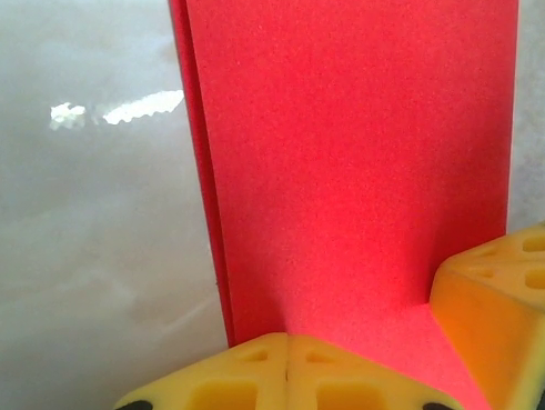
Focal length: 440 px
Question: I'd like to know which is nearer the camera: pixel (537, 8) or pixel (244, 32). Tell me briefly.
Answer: In the depth comparison of pixel (537, 8) and pixel (244, 32), the closer one is pixel (244, 32).

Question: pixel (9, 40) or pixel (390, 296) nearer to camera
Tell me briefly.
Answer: Between pixel (9, 40) and pixel (390, 296), the one more in the foreground is pixel (9, 40).

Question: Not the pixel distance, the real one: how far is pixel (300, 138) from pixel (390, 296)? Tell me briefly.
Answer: The vector from pixel (300, 138) to pixel (390, 296) has a length of 50 mm.

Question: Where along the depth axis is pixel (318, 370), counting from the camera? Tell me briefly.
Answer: Along the camera's viewing axis, pixel (318, 370) is 73 mm out.

